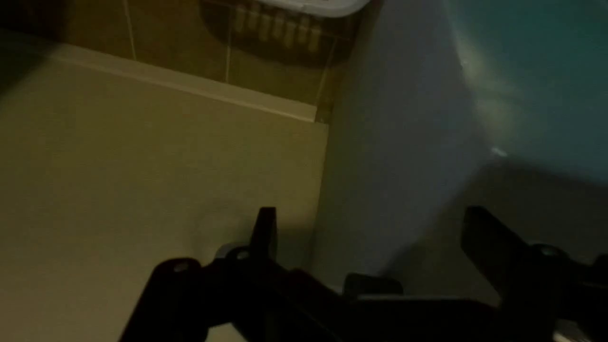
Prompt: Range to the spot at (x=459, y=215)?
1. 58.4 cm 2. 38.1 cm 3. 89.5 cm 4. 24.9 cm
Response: 4

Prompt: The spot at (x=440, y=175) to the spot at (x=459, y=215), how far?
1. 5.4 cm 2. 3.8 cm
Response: 2

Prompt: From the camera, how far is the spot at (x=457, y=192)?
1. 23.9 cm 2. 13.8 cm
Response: 1

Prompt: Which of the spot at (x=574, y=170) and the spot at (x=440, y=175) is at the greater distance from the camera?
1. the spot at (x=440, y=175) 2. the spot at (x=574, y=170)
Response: 1

